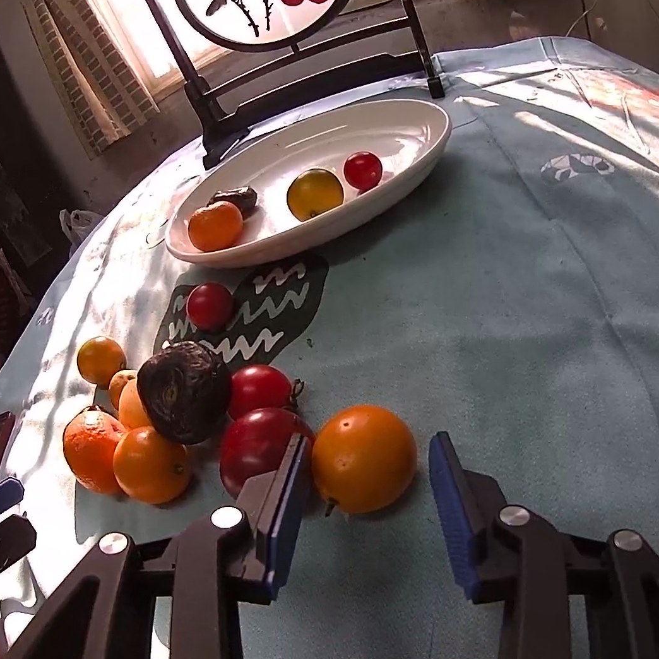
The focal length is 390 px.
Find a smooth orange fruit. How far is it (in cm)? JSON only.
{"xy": [363, 451], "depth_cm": 11.9}
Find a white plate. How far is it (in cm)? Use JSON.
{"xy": [406, 131], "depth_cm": 31.6}
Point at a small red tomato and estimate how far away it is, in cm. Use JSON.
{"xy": [255, 442], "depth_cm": 13.0}
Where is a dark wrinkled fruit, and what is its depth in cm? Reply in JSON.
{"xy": [185, 385], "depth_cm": 14.7}
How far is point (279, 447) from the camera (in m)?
0.13
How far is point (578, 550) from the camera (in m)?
0.07
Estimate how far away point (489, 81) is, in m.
0.38
